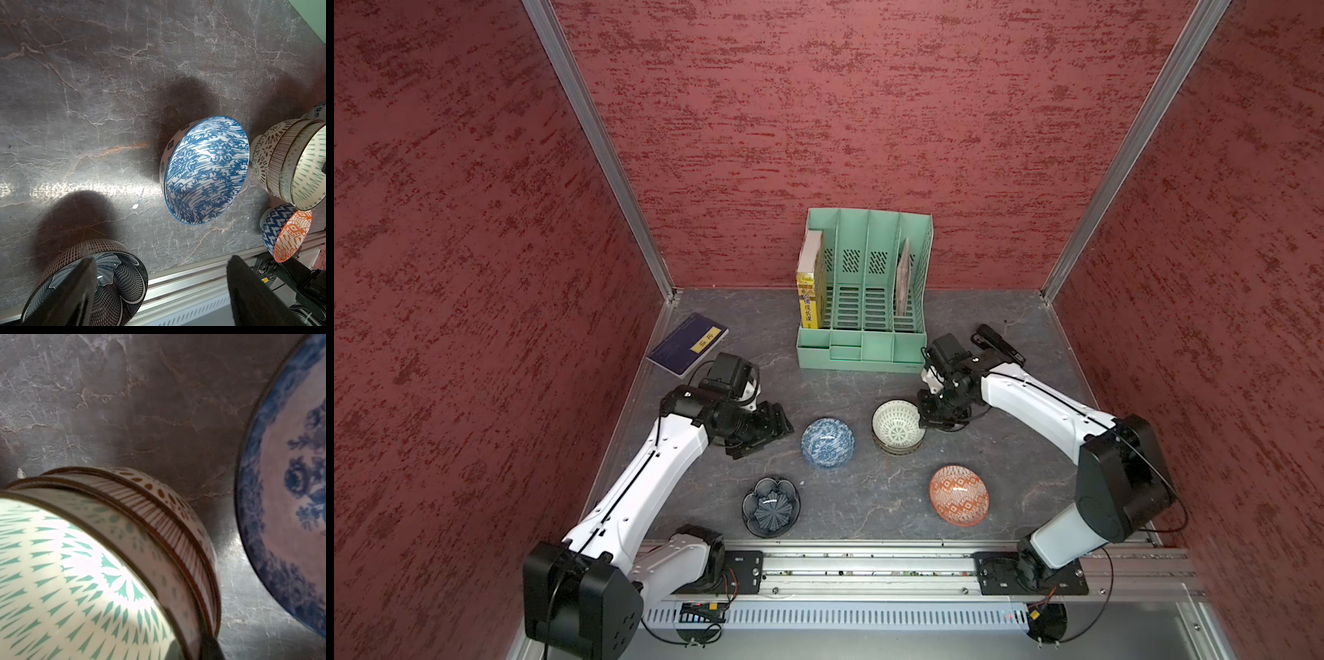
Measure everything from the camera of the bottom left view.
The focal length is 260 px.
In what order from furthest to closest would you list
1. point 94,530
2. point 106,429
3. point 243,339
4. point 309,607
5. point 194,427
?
point 106,429 > point 194,427 > point 243,339 > point 309,607 > point 94,530

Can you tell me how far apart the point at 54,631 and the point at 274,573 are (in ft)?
0.393

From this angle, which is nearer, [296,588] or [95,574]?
[296,588]

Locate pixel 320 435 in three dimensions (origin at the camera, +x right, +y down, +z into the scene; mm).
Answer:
(71, -26, 111)

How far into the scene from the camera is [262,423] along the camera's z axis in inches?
3.30

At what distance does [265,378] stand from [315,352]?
0.054 m

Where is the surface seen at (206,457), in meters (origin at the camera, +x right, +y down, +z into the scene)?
(0.026, -0.021, 0.149)

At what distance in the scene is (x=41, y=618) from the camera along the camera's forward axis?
0.482 ft

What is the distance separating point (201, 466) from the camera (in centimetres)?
15.2

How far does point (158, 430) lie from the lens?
15.5 cm

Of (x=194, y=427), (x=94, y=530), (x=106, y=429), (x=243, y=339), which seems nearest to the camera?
(x=94, y=530)

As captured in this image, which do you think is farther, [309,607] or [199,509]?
[199,509]

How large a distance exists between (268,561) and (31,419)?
0.172 meters

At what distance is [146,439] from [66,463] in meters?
0.064

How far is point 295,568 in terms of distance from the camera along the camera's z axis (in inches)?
4.20

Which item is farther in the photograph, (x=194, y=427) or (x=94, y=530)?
(x=194, y=427)

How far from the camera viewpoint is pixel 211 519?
0.160m

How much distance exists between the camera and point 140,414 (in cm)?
15.6

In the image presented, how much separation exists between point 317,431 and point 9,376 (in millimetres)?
188

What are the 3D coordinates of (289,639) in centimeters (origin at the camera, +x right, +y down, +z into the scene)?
(8.6, 8.9, 16.6)

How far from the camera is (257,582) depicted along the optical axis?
0.532 ft

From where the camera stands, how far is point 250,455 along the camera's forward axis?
3.43 inches

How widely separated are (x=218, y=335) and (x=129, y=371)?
51 millimetres
